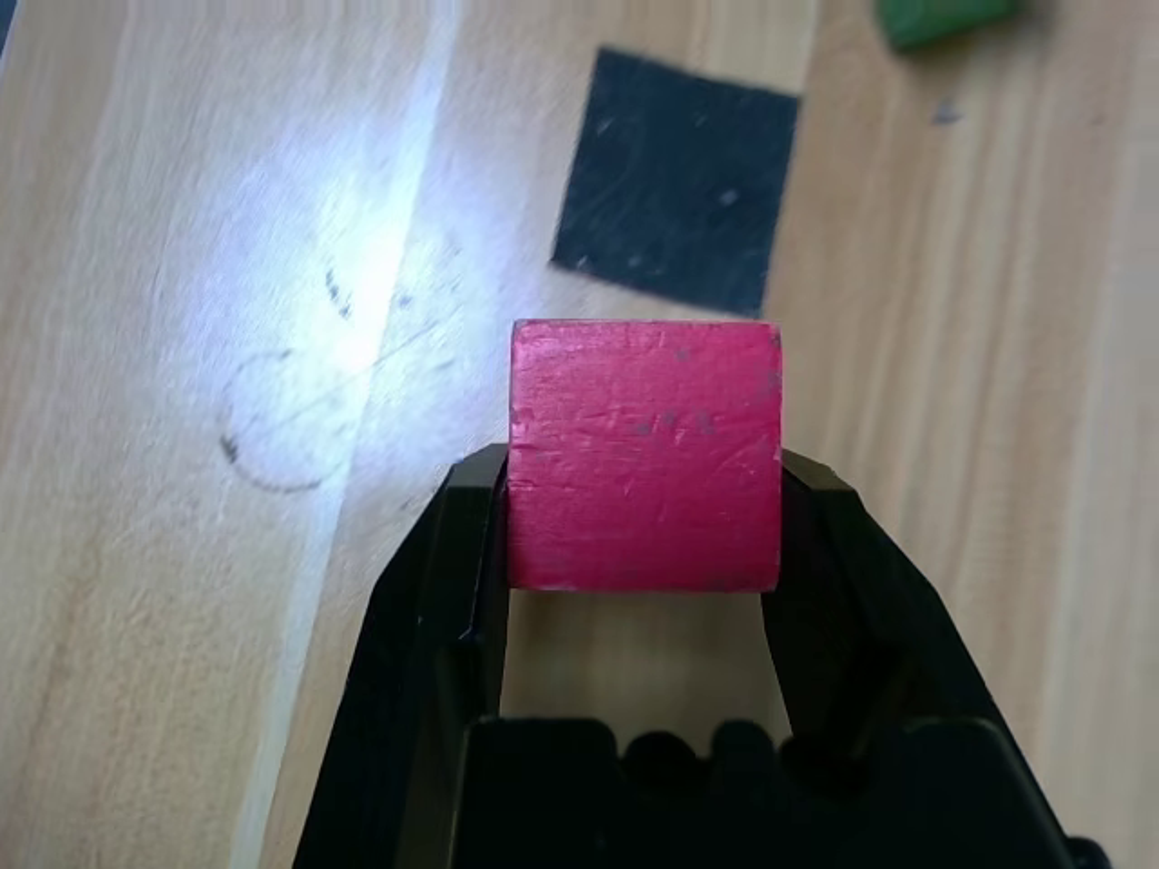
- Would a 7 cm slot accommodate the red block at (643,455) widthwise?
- Yes
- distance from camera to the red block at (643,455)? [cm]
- Roughly 10.9 cm
